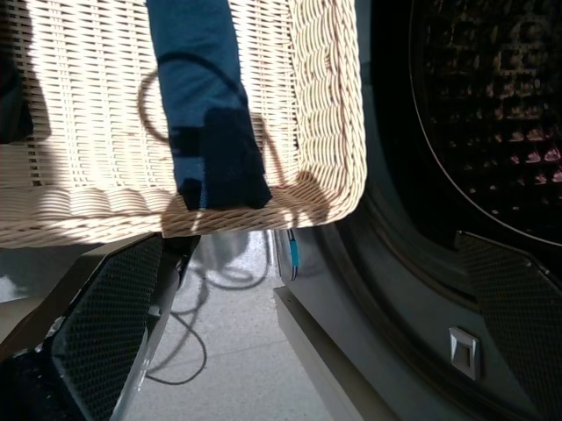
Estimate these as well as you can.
**Question:** depth of the spot at column 105, row 388
Give it in centimetres.
**Answer:** 7.1

**Question:** Camera-to-spot at column 62, row 346 range, in centimetres?
**Answer:** 5.9

**Question:** What's the camera's distance to the spot at column 42, row 360, in centimetres?
**Answer:** 5.5

